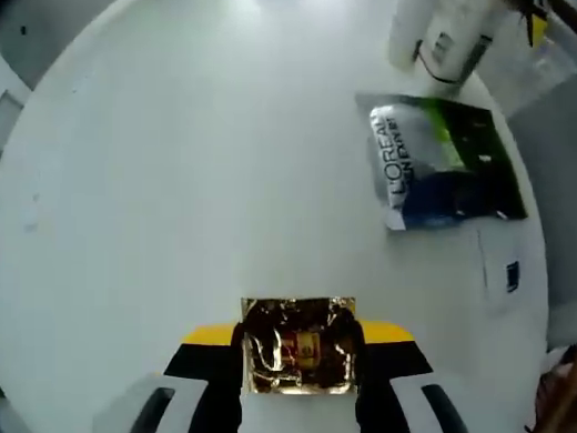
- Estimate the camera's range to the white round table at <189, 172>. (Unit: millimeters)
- Approx. 158mm.
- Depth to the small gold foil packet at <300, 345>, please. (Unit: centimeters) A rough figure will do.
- Approx. 11cm.
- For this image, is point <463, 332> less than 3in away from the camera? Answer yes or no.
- No.
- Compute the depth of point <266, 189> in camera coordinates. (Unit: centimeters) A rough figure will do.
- Approx. 15cm.
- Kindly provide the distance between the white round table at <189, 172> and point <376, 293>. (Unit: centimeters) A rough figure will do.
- Approx. 15cm.
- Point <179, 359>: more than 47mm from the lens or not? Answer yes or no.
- Yes.
